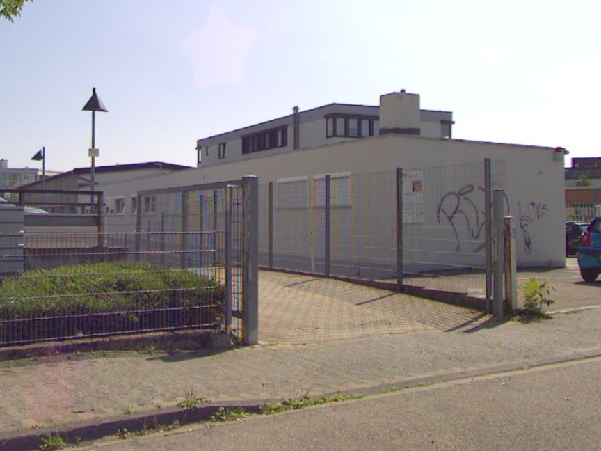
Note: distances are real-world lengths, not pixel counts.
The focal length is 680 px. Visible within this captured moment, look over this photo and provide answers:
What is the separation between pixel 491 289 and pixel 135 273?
5.60 meters

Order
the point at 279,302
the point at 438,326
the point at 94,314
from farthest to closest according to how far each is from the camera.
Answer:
the point at 279,302, the point at 438,326, the point at 94,314

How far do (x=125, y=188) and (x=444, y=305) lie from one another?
29.4 meters

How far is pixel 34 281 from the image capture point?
874cm

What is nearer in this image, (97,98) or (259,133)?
(97,98)

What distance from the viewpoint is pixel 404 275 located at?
15.9 m

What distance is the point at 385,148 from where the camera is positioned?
60.5 ft

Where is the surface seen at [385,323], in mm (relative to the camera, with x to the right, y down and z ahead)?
(1089, 1274, 9745)

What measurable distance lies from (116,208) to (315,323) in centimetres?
3227

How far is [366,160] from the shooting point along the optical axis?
62.7ft

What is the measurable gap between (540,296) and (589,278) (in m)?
5.23

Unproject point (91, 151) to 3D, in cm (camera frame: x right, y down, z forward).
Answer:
(-548, -187, 1732)

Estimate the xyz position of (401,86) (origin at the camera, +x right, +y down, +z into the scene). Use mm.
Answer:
(2576, -3533, 18890)

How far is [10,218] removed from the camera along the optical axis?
1075cm

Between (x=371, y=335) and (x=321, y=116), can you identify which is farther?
(x=321, y=116)

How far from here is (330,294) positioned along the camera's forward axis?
12.1 meters

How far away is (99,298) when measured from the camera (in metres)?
7.62

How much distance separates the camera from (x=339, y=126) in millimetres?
61062

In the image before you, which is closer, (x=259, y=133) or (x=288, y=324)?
(x=288, y=324)

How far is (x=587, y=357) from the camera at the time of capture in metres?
7.97

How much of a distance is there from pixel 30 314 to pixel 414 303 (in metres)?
6.74

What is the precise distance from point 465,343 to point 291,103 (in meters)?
57.9

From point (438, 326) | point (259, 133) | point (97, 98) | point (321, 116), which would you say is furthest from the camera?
point (259, 133)
